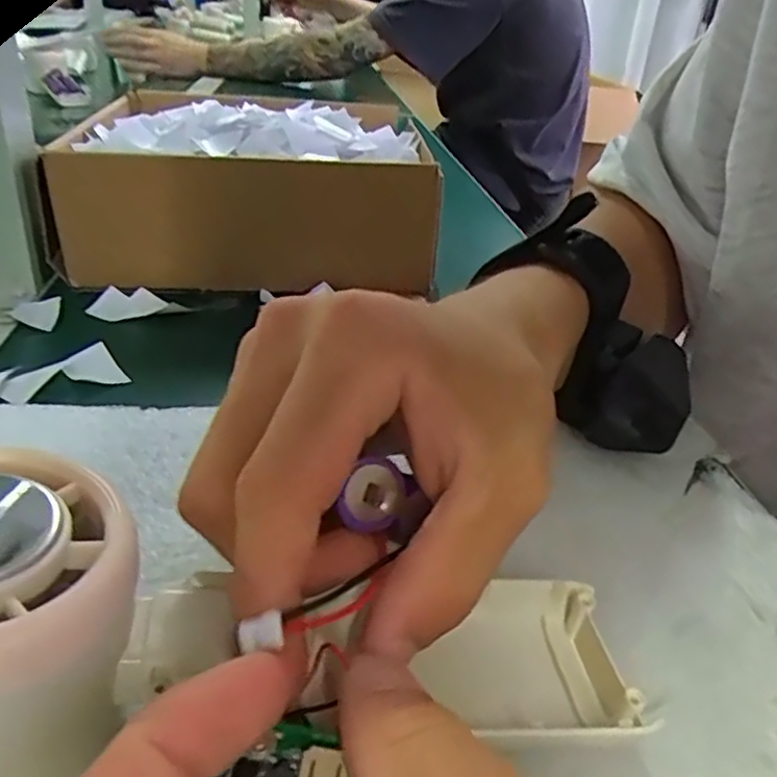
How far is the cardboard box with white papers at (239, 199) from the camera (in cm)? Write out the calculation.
Edge pixels: (45, 188), (441, 196)
True size ≈ 23.3 cm
Size in pixels = √((441 - 45)² + (196 - 188)²) = 396 px
Focal length ≈ 700 px
Distance from the camera = focal length · true size / size in pixels = 700 · 23.3 / 396 = 41.2 cm
